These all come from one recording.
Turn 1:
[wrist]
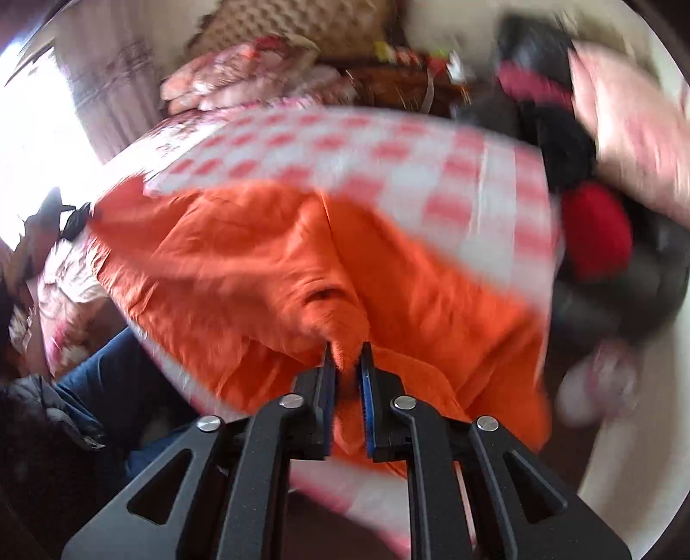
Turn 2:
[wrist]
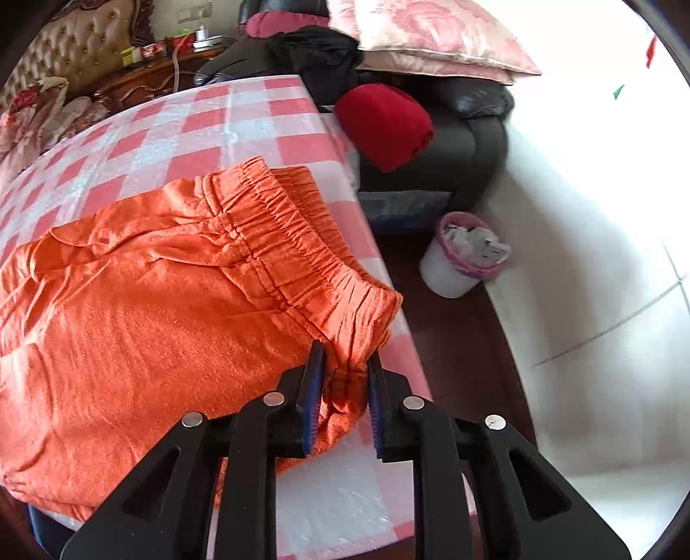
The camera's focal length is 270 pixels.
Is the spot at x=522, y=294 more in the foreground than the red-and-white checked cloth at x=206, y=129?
no
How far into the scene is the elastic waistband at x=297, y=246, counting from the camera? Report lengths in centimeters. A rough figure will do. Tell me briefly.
About 14 cm from the camera.
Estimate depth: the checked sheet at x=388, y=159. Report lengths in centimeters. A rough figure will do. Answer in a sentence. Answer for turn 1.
Its depth is about 37 cm.
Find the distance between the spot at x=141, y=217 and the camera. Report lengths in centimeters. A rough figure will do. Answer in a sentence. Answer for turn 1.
It's roughly 21 cm from the lens.
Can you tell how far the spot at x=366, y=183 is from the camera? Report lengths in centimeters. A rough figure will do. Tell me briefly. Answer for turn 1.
About 34 cm.
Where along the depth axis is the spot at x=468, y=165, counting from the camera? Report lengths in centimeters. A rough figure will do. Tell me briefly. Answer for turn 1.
Roughly 35 cm from the viewpoint.
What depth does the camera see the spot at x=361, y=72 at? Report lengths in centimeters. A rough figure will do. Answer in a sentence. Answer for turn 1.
It's about 88 cm away.
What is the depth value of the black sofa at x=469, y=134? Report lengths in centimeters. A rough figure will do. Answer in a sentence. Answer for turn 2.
The camera is 62 cm from the black sofa at x=469, y=134.
